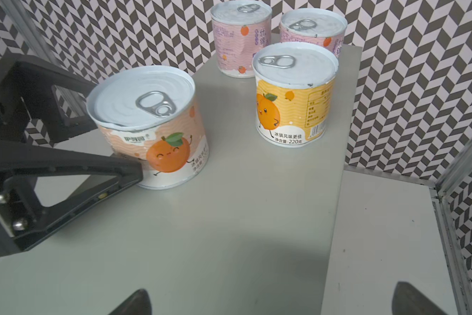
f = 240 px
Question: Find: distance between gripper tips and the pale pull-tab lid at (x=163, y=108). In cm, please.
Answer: 13.4

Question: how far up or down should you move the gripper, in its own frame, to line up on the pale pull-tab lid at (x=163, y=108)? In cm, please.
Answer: up 4.8

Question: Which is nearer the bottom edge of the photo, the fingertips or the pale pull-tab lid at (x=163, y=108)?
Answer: the fingertips

